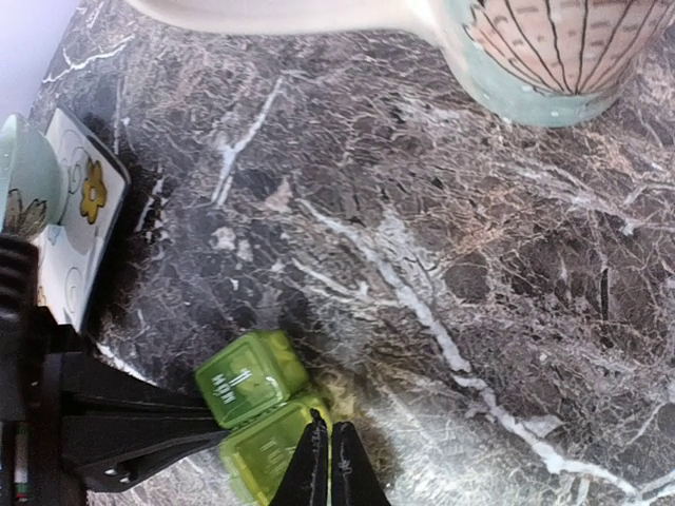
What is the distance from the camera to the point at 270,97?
0.531ft

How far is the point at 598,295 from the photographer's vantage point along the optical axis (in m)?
0.096

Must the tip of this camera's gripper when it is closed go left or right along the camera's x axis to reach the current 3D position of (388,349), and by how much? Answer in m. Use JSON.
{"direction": "right", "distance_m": 0.022}

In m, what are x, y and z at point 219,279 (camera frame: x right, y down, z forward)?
(-0.052, 0.013, 0.168)

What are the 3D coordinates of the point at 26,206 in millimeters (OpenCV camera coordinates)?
(-211, -33, 192)

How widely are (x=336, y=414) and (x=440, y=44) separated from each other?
0.137 meters

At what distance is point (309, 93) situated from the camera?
0.498ft

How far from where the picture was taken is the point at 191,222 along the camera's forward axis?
18.0 cm

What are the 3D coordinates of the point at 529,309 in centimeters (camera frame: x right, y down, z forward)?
(6.7, 1.9, 10.7)

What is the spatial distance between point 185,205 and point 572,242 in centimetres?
17.9

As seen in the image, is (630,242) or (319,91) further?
(319,91)

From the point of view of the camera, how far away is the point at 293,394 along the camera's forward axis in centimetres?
12.3

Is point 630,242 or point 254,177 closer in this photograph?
point 630,242

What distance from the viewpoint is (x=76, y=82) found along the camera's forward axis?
0.292 m

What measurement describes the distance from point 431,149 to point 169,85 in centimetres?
17.6

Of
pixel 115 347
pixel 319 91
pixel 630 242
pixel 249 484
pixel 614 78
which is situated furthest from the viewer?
pixel 115 347

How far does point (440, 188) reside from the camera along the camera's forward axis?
12.4 cm

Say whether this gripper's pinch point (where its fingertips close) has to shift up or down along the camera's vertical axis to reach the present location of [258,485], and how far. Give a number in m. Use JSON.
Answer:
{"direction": "down", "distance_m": 0.034}

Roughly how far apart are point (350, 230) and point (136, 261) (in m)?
0.142

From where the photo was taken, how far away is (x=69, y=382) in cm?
10.9

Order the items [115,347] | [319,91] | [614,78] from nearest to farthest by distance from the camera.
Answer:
[614,78] < [319,91] < [115,347]

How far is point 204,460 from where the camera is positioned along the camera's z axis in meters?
0.168

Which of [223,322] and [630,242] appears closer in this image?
[630,242]

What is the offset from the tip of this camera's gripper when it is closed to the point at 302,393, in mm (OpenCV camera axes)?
(-10, 0, 33)

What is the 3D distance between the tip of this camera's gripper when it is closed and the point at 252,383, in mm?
42

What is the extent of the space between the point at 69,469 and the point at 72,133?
0.857 ft
